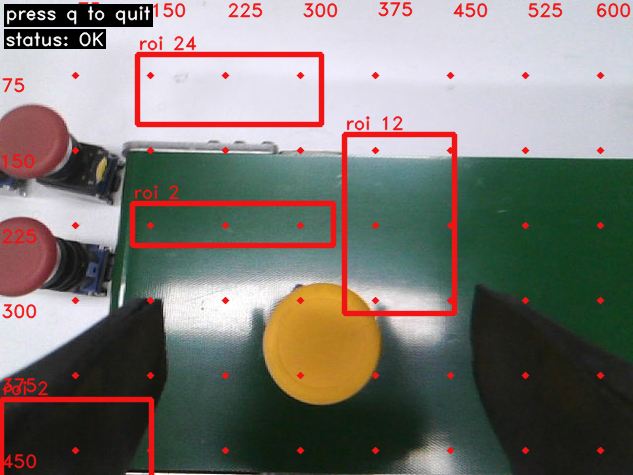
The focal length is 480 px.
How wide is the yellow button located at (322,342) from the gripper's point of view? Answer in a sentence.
The yellow button located at (322,342) has a width of 3.7 centimeters.
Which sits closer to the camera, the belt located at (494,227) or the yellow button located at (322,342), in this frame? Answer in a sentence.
The nearer to the camera, of the belt located at (494,227) and the yellow button located at (322,342), is the yellow button.
